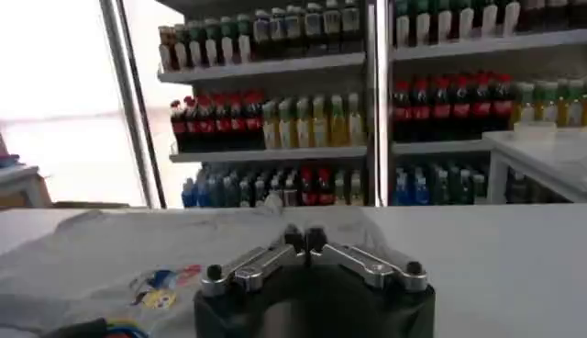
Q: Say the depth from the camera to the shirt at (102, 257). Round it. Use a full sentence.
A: From the lens, the shirt at (102, 257) is about 44 cm away.
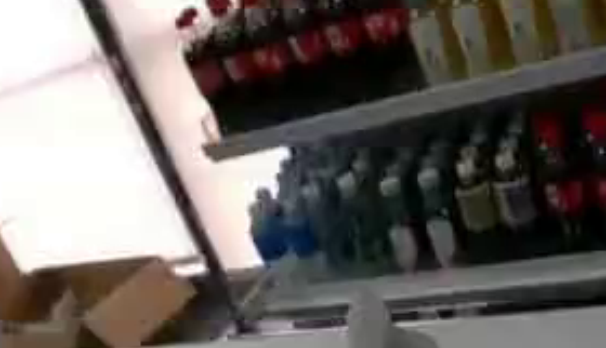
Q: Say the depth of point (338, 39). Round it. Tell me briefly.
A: From the lens, point (338, 39) is about 120 cm away.
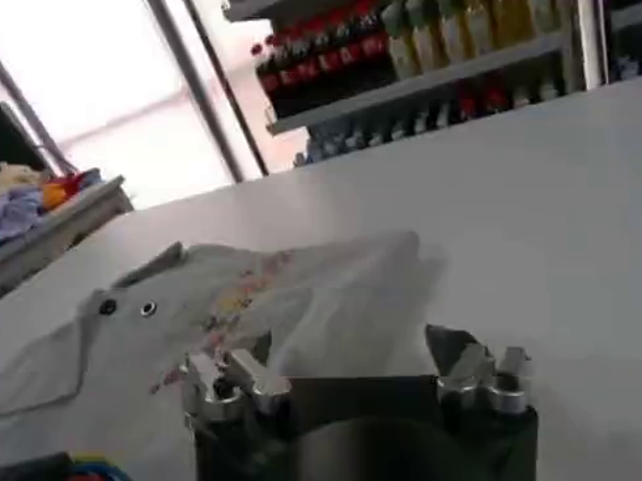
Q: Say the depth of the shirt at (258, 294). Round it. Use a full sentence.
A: From the lens, the shirt at (258, 294) is about 33 cm away.
